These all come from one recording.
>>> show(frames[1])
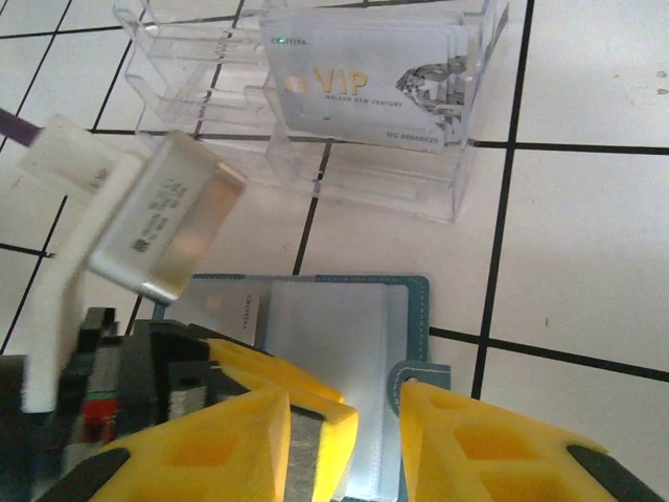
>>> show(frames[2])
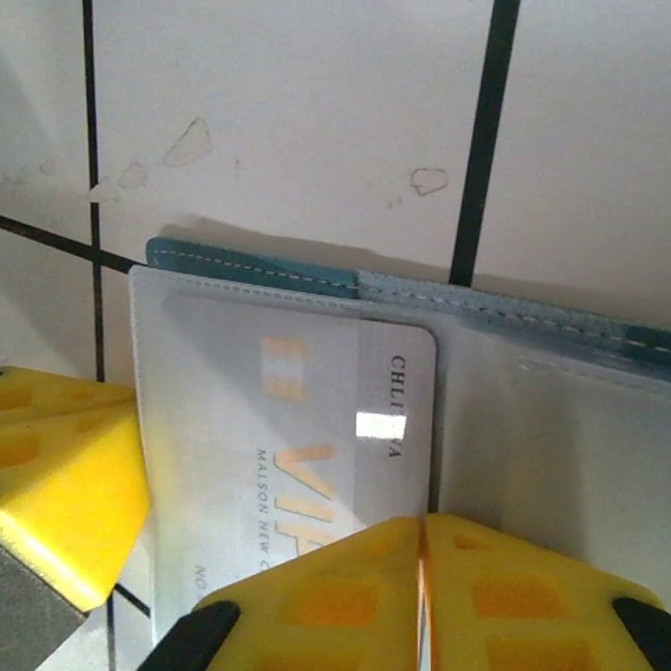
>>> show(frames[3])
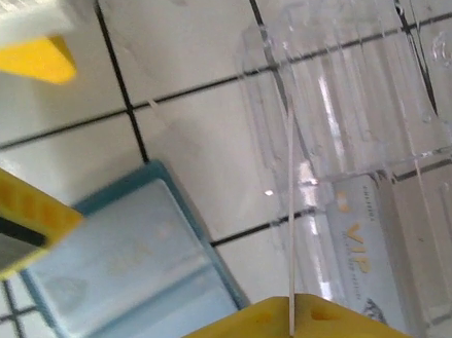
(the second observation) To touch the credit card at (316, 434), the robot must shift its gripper 1.9 cm left, 1.5 cm up and 1.1 cm forward.
